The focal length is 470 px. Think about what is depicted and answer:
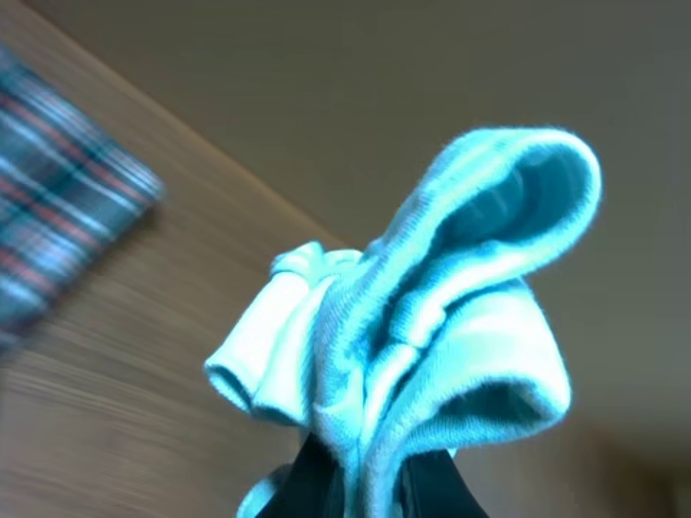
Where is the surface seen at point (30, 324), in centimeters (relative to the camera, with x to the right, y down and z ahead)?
(-20.7, 4.3, 32.1)

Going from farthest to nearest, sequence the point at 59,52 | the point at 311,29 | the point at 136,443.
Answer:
1. the point at 59,52
2. the point at 311,29
3. the point at 136,443

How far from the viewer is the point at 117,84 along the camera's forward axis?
443mm

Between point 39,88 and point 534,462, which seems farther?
point 534,462

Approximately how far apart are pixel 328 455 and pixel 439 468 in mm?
17

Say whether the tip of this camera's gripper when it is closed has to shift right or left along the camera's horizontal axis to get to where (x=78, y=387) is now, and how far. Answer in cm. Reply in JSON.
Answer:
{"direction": "left", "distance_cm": 19.0}

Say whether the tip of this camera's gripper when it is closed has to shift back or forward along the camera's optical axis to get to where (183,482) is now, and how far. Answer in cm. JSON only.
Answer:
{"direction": "forward", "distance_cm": 25.9}

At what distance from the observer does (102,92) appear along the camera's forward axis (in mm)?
430

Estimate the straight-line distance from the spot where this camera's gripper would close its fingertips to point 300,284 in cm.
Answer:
3.3

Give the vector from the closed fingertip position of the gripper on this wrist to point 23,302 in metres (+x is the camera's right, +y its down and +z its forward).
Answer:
(-0.208, -0.006, 0.212)

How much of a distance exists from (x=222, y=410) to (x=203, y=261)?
0.436 feet

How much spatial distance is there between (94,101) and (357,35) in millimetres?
239

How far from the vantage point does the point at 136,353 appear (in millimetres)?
367

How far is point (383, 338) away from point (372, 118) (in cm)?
36.7

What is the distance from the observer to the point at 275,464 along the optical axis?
0.406 meters

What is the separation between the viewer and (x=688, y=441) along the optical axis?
774 millimetres

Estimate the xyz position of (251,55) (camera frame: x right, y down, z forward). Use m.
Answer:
(-0.078, -0.171, 0.398)

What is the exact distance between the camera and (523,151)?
6.9cm

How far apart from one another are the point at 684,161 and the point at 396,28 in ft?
0.864

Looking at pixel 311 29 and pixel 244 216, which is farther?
pixel 244 216

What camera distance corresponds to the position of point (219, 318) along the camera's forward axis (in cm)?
42.2

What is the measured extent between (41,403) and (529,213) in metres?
0.349

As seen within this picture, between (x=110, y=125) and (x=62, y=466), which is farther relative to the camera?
(x=110, y=125)

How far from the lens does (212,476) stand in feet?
1.208

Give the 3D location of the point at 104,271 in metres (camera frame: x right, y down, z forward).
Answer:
(-0.186, 0.009, 0.374)

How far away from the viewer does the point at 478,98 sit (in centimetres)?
37.4

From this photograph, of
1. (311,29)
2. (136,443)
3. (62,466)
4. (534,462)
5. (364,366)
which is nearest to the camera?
(364,366)
